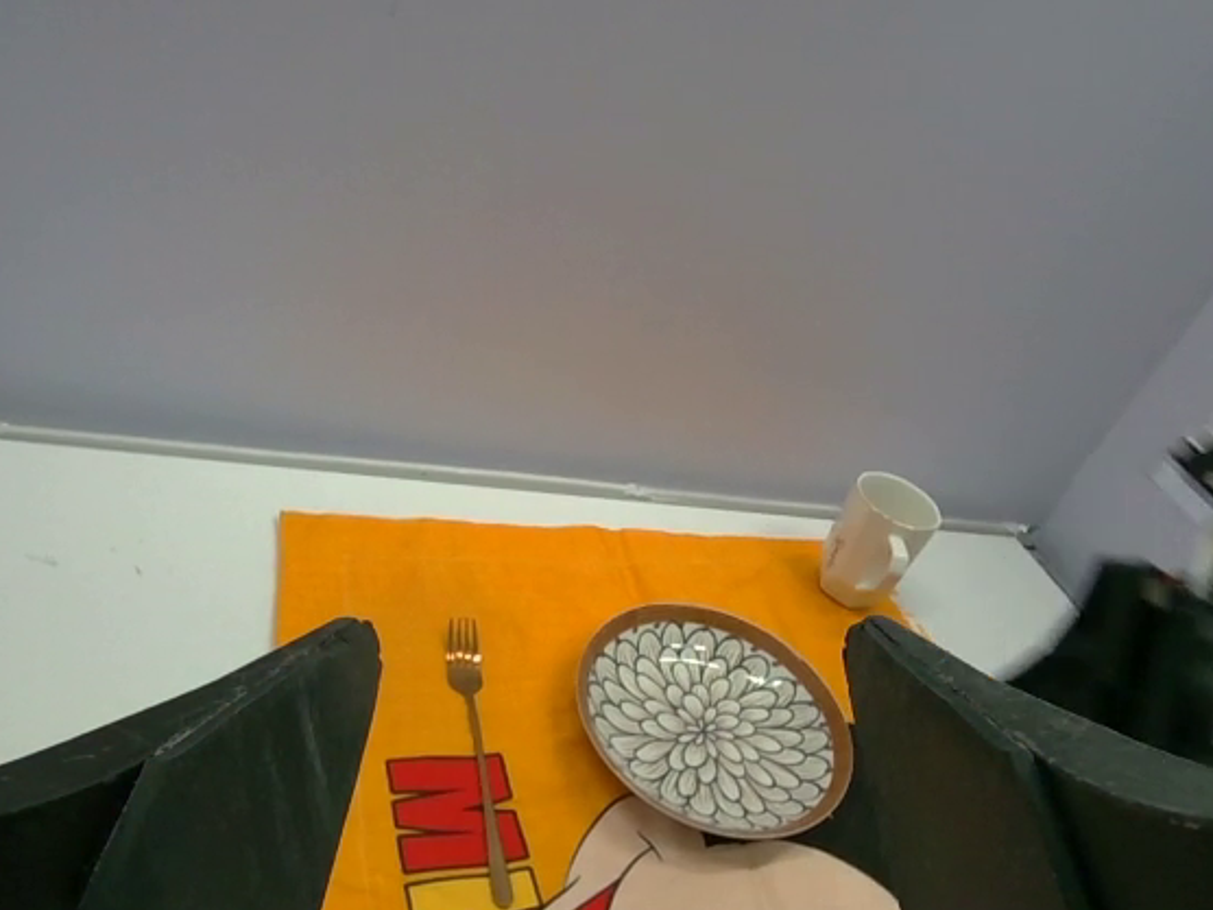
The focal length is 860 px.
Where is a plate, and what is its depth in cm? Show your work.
Pixel: (714, 719)
Opposite edges: (582, 655), (845, 787)
Size in pixels = √((845 − 582)² + (787 − 655)²) = 294 px
Actual size ≈ 20.4 cm
Distance = focal length × actual size ÷ size in pixels = 860 × 20.4 ÷ 294 = 59.7 cm
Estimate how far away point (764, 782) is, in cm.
59.3
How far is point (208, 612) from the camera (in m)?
0.568
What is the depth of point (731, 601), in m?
0.750
